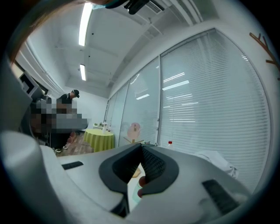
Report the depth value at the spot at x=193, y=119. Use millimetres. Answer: Looks like 467 mm.
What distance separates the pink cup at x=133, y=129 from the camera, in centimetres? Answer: Around 31.4 cm.
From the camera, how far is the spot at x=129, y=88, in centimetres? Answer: Roughly 164.1 cm from the viewpoint.
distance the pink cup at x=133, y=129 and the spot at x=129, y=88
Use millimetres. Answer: Roughly 1515 mm.
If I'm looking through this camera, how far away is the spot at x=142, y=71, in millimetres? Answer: The depth is 1330 mm.
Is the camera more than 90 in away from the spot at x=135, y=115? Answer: nope
